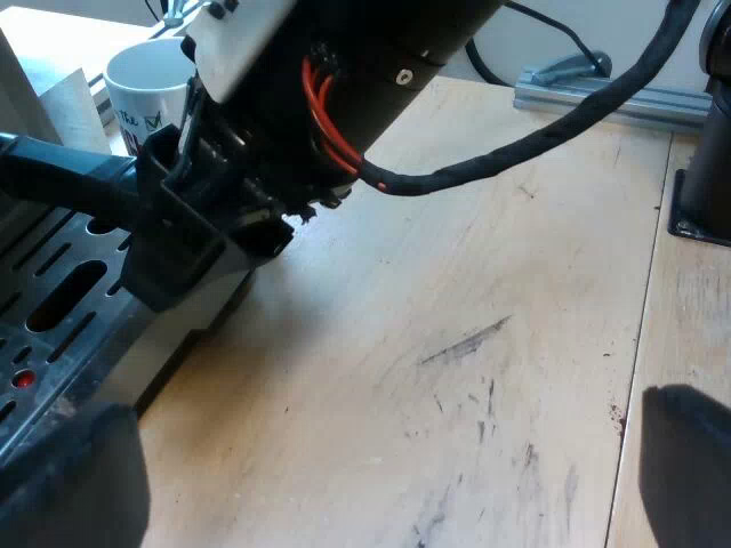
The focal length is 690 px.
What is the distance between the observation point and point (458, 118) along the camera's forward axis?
60.4 cm

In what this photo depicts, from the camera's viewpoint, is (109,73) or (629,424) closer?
(629,424)

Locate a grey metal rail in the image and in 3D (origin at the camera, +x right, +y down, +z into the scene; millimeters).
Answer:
[665, 107], at (237, -150, 570)

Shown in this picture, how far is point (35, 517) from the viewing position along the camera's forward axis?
84 millimetres

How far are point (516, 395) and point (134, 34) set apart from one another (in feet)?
1.906

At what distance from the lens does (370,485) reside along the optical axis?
0.353 metres

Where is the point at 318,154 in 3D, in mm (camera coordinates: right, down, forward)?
(-19, -46, 232)

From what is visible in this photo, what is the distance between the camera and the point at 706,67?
0.422m

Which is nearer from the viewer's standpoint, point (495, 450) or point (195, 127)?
point (195, 127)

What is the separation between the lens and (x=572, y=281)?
1.496 ft

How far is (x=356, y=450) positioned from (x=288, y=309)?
0.114 metres

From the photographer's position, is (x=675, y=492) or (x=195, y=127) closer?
(x=675, y=492)

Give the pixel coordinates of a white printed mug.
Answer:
(149,86)

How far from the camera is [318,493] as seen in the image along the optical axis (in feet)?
1.151

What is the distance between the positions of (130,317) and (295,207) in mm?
159

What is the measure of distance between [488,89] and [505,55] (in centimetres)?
82.9

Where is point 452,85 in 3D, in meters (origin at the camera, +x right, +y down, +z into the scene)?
(0.072, -0.192, 0.646)

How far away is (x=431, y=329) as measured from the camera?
42.9 centimetres

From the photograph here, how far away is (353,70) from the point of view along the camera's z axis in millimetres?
212
